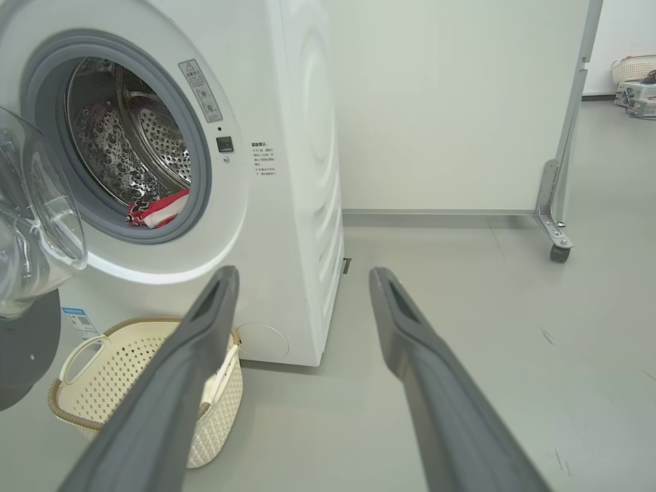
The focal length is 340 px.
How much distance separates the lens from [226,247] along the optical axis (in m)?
0.478

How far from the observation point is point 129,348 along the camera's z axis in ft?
1.801

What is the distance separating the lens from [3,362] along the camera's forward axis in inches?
10.47

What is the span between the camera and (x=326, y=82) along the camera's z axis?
22.58 inches

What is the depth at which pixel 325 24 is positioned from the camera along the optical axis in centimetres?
55.1
